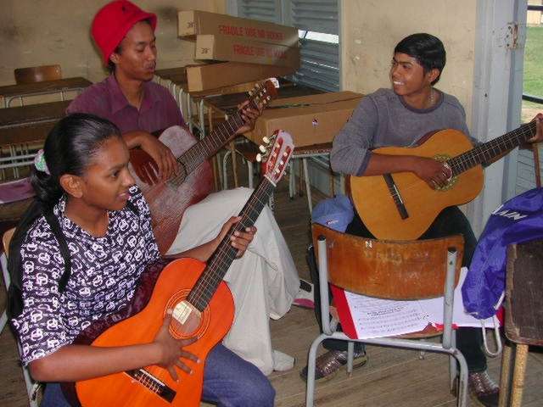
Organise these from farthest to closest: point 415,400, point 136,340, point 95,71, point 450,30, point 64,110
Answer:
point 95,71 → point 64,110 → point 450,30 → point 415,400 → point 136,340

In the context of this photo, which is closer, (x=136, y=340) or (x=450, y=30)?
(x=136, y=340)

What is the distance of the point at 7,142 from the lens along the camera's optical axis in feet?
11.8

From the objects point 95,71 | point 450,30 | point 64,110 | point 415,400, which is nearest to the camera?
point 415,400

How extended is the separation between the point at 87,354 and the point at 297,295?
60.2 inches

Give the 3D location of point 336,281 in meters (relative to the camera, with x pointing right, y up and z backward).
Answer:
(0.20, -0.24, -1.85)

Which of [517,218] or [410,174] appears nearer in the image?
[517,218]

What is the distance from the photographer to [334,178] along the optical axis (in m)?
4.23

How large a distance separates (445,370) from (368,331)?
0.77m

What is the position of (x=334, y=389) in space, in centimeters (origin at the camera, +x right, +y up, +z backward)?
(25, -74, -243)

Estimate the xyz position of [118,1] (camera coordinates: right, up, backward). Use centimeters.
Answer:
(-64, 84, -254)

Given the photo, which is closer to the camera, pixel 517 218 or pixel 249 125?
pixel 517 218

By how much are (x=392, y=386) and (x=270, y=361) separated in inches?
19.4

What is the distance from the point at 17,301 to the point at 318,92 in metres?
3.04

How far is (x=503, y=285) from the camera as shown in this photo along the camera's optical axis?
1.84m

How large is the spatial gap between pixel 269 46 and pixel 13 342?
253 centimetres

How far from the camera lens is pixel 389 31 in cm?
329

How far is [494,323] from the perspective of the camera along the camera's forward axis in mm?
1883

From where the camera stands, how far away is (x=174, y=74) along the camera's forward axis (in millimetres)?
5453

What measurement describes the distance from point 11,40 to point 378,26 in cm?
379

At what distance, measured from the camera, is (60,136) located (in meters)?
1.58

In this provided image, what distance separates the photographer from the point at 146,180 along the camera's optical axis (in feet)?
7.93

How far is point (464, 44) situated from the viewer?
2.79m
